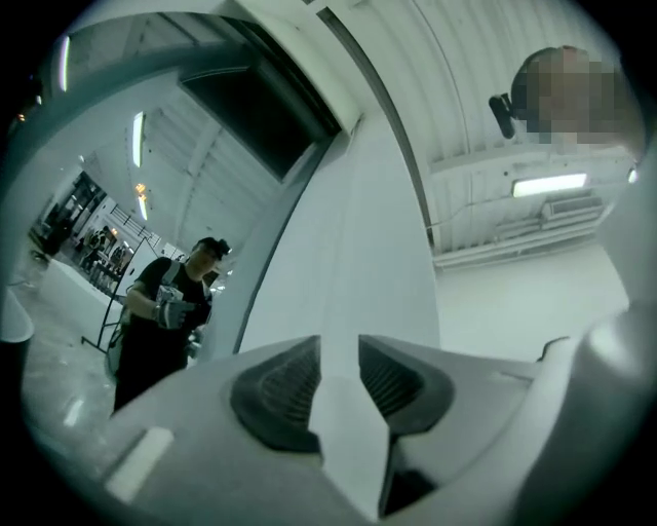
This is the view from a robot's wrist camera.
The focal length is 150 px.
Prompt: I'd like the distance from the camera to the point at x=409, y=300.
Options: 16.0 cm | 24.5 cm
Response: 16.0 cm

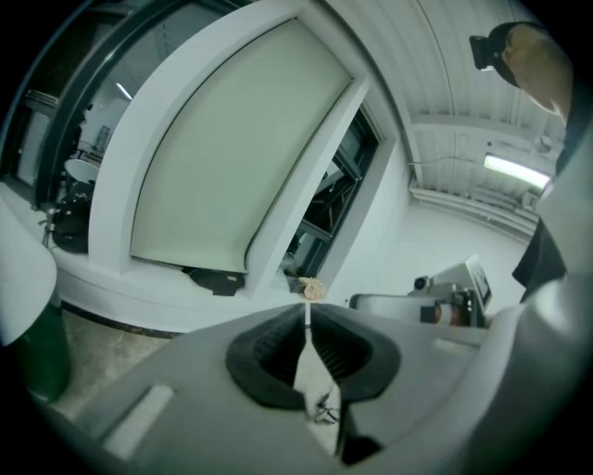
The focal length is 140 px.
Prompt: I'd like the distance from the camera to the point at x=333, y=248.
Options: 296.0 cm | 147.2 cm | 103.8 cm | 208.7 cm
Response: 147.2 cm

